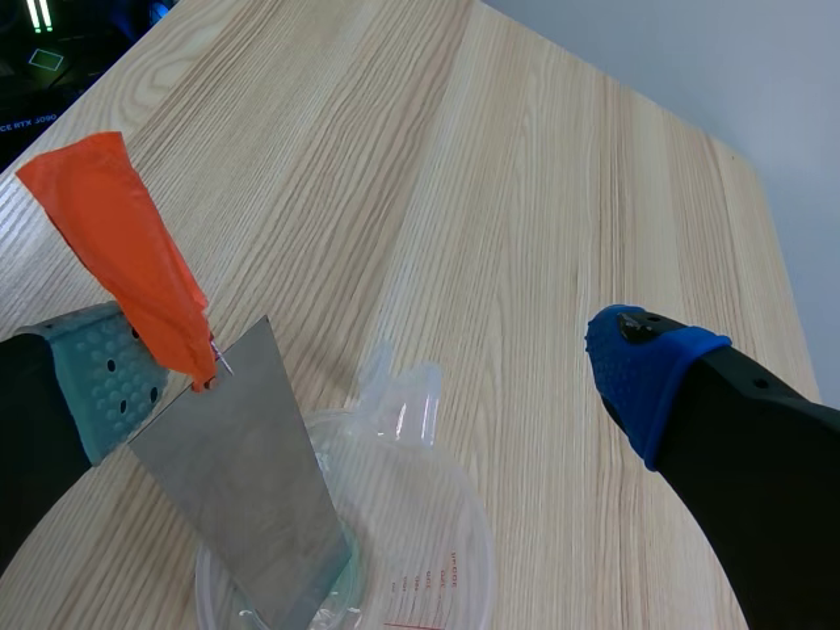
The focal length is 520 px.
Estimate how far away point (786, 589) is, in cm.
6.8
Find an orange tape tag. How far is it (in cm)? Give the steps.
Pixel: (95, 197)
Opposite edges: (64, 149), (212, 350)
Size in the image = √((212 − 64)² + (350 − 149)²) = 250 px
Physical size ≈ 4.2 cm
Depth = focal length × physical size ÷ size in the image = 520 × 4.2 ÷ 250 = 8.7 cm
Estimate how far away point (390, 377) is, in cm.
28.9
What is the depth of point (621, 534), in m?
0.30
